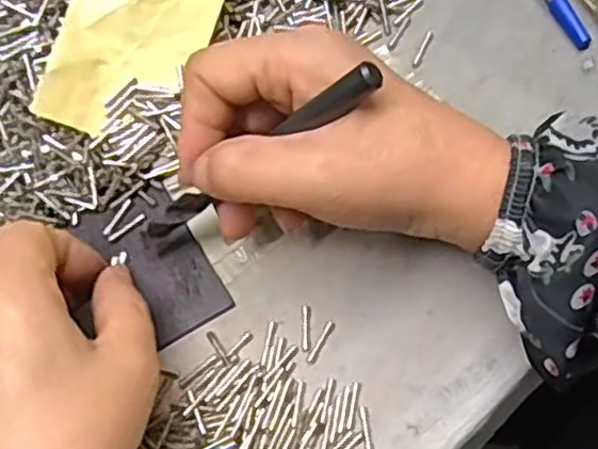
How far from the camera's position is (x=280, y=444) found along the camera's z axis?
0.266m

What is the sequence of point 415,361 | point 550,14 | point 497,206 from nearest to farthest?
point 497,206 < point 415,361 < point 550,14

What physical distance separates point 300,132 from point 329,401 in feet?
0.339

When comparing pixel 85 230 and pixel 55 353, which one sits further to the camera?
pixel 85 230

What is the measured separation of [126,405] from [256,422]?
0.050 m

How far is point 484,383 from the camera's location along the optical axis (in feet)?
0.841

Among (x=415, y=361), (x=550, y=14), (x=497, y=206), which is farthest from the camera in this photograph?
(x=550, y=14)

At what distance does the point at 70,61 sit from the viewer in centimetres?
30.5

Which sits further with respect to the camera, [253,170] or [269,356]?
[269,356]

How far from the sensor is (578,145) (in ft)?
0.728

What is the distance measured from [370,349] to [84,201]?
132 millimetres

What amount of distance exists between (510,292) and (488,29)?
12.7 cm

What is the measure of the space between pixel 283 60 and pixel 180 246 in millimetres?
101

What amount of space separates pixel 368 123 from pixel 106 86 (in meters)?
0.138

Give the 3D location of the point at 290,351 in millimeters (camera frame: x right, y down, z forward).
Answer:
(-2, 49, 278)

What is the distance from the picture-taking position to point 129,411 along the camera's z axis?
0.800ft

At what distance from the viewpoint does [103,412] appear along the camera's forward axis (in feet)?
0.777

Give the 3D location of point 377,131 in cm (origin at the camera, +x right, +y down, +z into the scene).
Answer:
(2.5, -2.9, 22.0)

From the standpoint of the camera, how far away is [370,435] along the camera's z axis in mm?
260

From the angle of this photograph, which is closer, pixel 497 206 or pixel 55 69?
pixel 497 206

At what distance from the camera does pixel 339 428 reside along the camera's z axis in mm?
263

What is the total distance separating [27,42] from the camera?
1.047 ft

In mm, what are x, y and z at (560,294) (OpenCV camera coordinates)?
(82, 22, 211)
